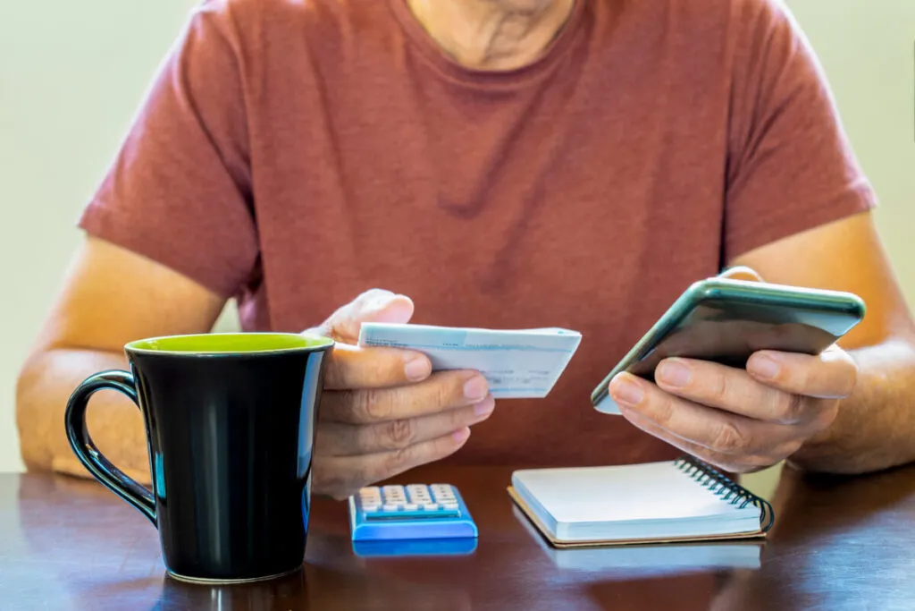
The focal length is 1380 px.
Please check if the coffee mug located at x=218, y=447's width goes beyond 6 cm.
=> yes
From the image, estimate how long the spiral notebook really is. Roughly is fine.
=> 14 cm
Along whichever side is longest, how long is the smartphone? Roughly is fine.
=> 14 cm
